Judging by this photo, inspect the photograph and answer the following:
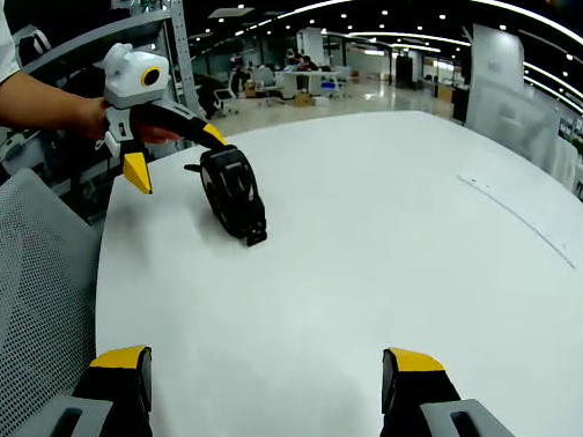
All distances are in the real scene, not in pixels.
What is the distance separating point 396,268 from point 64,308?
0.343 metres

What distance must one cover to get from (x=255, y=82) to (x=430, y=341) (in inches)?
215.92

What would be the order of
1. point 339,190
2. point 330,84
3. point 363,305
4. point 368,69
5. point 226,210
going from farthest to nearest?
point 368,69, point 330,84, point 339,190, point 226,210, point 363,305

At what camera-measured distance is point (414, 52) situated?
4.539 m

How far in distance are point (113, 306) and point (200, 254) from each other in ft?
0.369

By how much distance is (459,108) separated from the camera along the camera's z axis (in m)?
3.600

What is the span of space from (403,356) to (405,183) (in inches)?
12.45

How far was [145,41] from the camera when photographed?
99.7 centimetres

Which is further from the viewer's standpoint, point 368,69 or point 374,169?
point 368,69

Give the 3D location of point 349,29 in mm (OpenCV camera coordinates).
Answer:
(1597, -4767, 4713)

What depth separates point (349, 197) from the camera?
0.329 m

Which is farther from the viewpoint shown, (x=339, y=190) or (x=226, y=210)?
(x=339, y=190)

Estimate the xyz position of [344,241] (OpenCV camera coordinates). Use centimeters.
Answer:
(5.6, 2.4, 25.6)

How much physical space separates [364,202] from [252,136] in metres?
0.387

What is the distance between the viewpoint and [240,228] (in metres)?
0.261

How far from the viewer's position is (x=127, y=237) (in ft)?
0.930

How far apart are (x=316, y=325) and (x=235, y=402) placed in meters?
0.084

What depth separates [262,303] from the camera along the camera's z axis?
0.196m

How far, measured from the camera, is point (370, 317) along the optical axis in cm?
17.6

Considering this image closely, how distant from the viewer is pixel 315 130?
2.006ft

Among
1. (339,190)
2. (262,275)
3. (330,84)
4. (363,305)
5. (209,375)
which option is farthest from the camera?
(330,84)

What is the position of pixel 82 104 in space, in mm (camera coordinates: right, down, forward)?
(-276, -161, 214)

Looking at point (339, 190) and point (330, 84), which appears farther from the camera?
point (330, 84)
